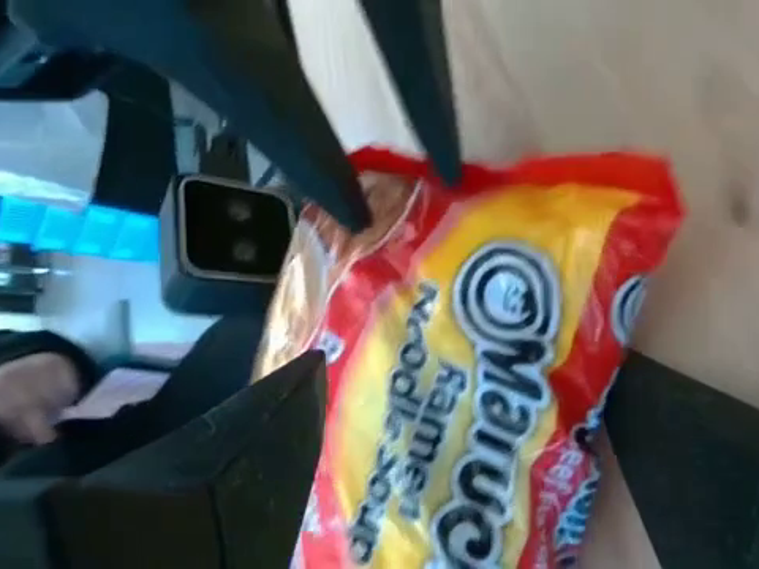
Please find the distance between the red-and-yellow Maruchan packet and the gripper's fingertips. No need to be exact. 2 cm
